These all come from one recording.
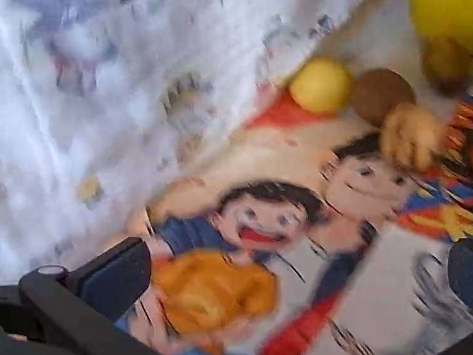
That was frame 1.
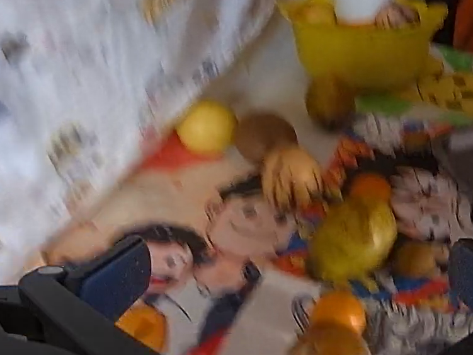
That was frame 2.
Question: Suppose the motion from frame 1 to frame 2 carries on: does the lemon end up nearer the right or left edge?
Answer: Left.

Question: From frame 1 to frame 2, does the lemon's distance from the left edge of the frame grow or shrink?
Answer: Shrink.

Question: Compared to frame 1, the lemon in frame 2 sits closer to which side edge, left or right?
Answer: Left.

